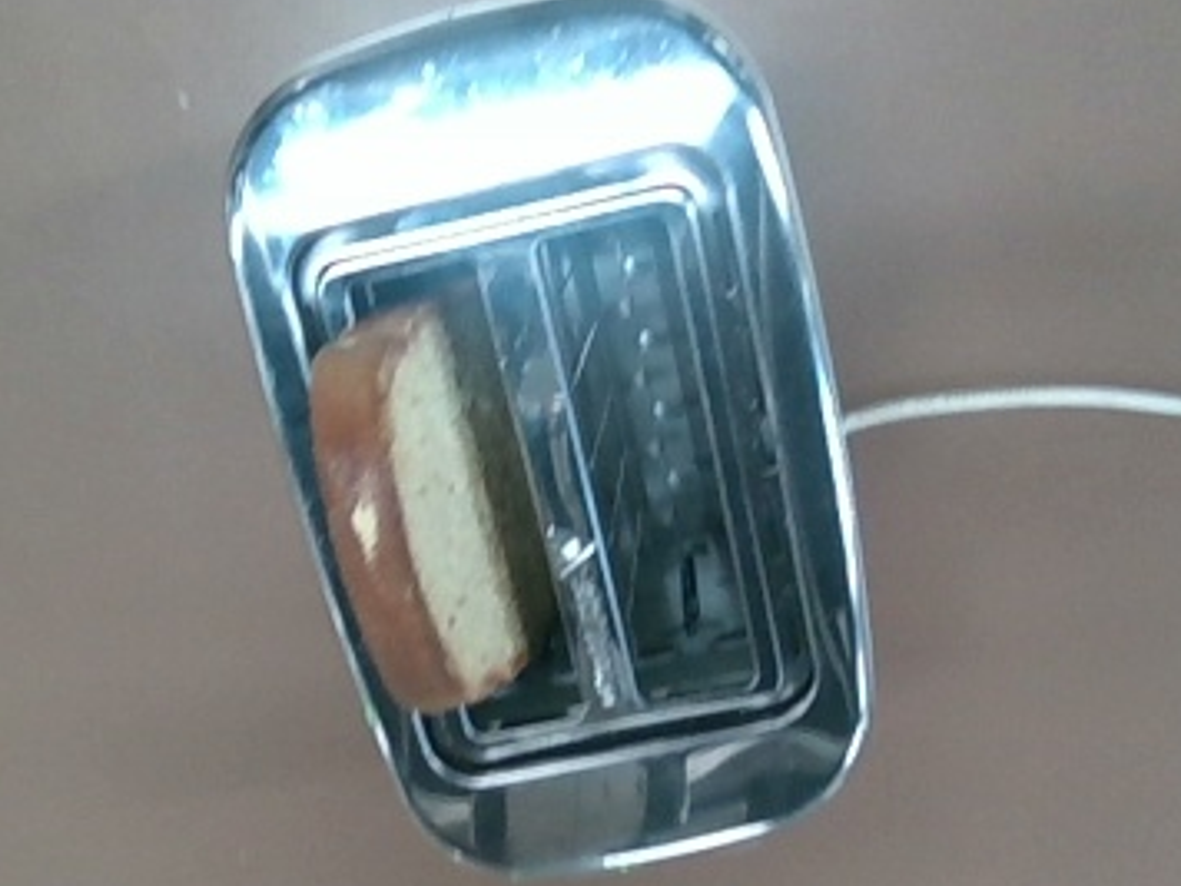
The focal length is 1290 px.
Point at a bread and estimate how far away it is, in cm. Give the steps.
Location: (429, 516)
Edge pixels: (381, 316), (476, 699)
Apparent size = √((476 - 381)² + (699 - 316)²) = 395 px
Actual size ≈ 10.4 cm
Depth = focal length · actual size / apparent size = 1290 · 10.4 / 395 = 34.0 cm
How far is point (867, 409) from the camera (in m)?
0.53
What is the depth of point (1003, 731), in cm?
58.3
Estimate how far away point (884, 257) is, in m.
0.52
